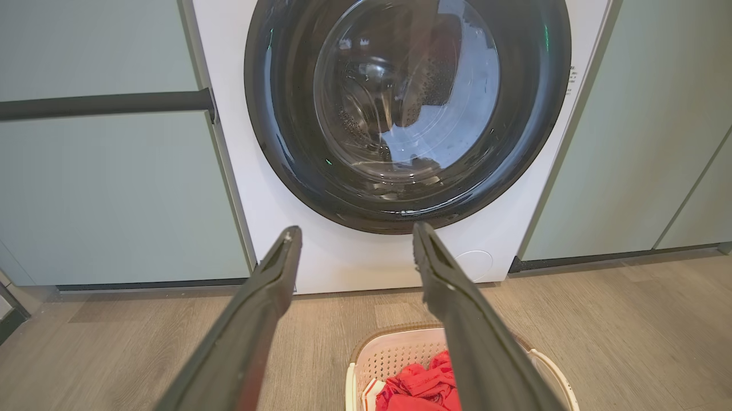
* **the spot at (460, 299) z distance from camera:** 0.071 metres
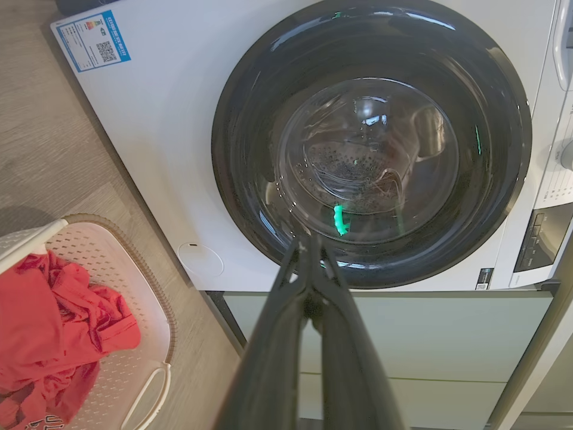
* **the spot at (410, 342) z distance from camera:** 0.744 metres
